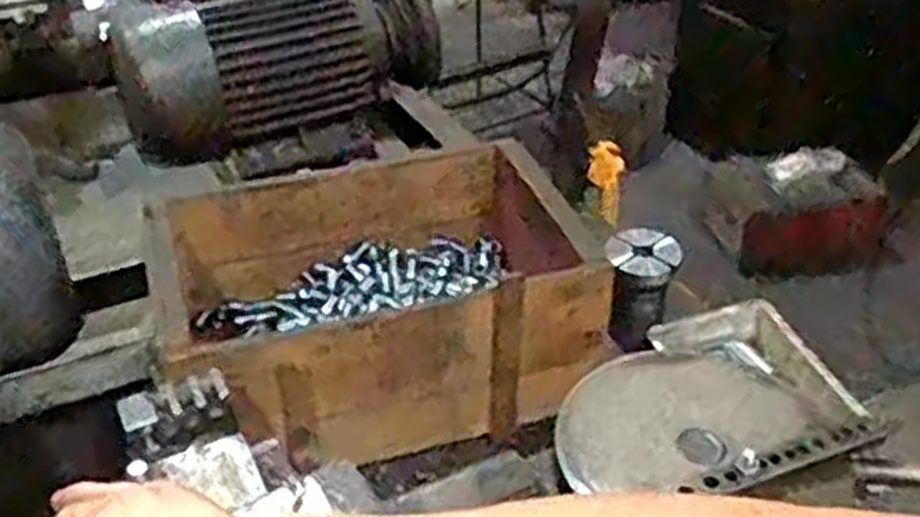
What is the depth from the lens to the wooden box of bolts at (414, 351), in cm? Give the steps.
Edge pixels: (156, 346), (613, 268)
Physical size across the view ≈ 41.4 cm
Size in the image = √((613 − 156)² + (346 − 268)²) = 464 px
Focal length ≈ 970 px
Distance from the camera = focal length × physical size / size in the image = 970 × 41.4 / 464 = 86.5 cm
